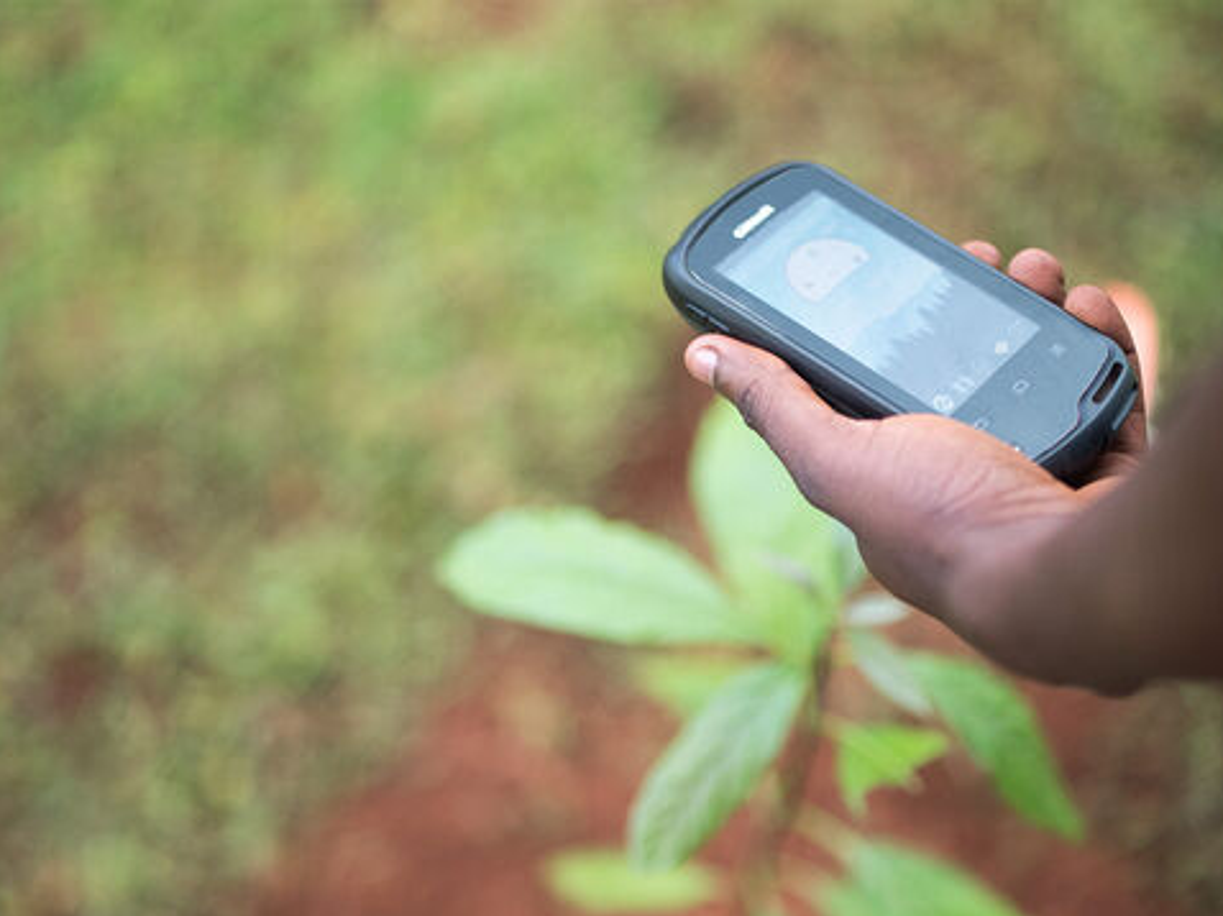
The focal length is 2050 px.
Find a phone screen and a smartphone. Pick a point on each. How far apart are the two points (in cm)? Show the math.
Phone screen: at (878, 300), depth ≈ 53.7 cm
Smartphone: at (896, 315), depth ≈ 53.5 cm
Difference in the image plane ≈ 0.6 cm
Depth difference = 53.7 - 53.5 = 0.2 cm
Distance = √(difference in the image plane² + depth difference²) = √(0.6² + 0.2²) = 0.6 cm
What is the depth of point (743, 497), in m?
0.56
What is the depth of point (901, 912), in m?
0.58
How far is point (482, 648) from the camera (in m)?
0.77
